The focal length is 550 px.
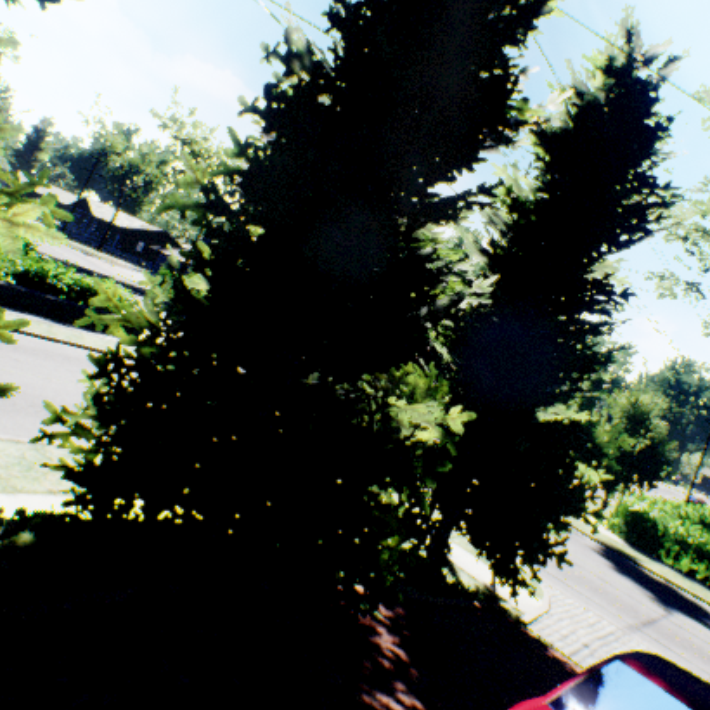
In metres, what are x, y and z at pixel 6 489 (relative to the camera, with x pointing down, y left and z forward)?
(1.78, 4.77, 8.70)

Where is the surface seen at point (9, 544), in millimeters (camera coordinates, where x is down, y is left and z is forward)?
(1446, 2668, 4967)

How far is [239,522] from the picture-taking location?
719cm

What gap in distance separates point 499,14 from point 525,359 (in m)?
5.83

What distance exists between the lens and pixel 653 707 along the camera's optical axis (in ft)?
11.5

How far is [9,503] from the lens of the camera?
8.39 meters

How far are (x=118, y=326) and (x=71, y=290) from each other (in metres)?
17.5

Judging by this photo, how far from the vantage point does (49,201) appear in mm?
5048

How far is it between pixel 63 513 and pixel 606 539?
884 inches

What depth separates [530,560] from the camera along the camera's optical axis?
31.6ft

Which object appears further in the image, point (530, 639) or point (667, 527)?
point (667, 527)

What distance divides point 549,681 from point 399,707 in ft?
14.1

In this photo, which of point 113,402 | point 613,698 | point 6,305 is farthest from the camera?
point 6,305

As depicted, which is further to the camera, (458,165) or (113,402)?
(458,165)

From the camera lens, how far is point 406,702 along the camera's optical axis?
566cm

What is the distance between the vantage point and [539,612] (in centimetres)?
1193

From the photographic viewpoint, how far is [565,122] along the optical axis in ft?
35.3

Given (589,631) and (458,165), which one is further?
(589,631)

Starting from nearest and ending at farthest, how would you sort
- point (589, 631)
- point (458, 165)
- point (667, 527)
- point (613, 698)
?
point (613, 698)
point (458, 165)
point (589, 631)
point (667, 527)

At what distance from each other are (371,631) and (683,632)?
12.2m

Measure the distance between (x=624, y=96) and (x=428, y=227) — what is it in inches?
220

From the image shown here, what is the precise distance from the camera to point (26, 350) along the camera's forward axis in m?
16.6

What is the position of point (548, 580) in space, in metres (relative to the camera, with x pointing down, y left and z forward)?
(5.73, -5.10, 14.50)
